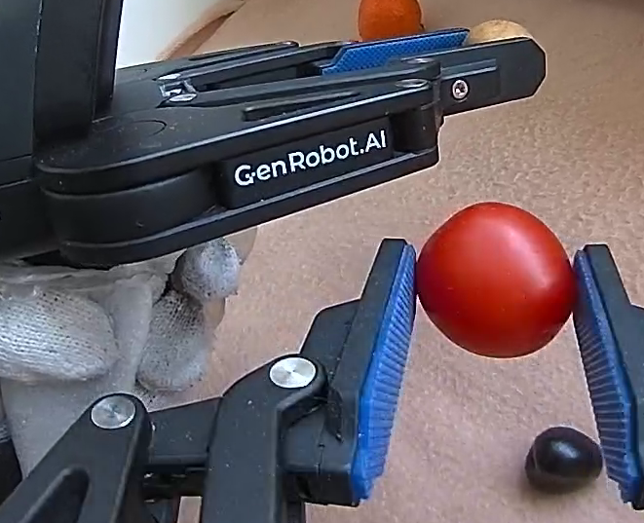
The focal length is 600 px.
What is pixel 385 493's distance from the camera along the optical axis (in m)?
0.204

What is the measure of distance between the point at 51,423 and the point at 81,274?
55 millimetres

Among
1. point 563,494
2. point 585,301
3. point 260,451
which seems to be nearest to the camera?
point 260,451

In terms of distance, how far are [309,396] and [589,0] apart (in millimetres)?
287

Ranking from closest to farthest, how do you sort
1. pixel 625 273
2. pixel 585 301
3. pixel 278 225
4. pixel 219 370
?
pixel 585 301 < pixel 625 273 < pixel 219 370 < pixel 278 225

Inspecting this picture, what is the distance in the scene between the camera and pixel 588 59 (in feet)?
0.849

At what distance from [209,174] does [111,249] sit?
0.023 m

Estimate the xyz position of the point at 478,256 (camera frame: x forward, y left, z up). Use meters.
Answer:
(0.115, -0.030, 0.001)

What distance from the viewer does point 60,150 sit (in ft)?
0.360

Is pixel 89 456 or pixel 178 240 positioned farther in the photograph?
pixel 178 240

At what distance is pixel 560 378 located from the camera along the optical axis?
0.197m

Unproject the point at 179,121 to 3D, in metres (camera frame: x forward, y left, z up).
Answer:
(0.117, 0.029, 0.026)

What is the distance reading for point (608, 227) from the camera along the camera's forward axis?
21.4 centimetres

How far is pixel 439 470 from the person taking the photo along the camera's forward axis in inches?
7.86

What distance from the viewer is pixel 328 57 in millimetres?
186

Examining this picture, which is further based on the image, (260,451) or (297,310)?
(297,310)

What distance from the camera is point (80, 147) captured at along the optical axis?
0.110 meters

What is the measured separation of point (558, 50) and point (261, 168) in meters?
0.223

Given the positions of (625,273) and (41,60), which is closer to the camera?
(41,60)

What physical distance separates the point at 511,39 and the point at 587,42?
0.443 ft

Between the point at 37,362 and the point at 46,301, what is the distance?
0.048 feet

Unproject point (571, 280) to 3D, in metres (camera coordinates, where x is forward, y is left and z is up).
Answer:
(0.114, -0.049, -0.005)

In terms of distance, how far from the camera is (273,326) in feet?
0.870
